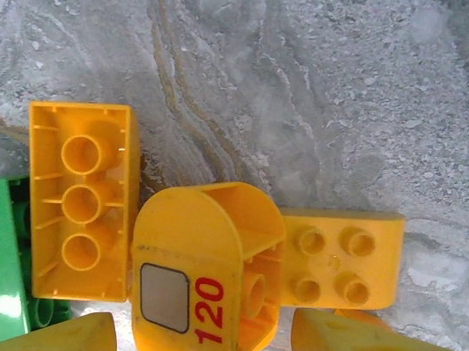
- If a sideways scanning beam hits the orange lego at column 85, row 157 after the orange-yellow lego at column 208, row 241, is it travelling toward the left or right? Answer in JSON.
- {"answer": "left"}
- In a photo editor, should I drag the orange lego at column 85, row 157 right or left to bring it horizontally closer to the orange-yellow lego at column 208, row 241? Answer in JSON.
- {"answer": "right"}
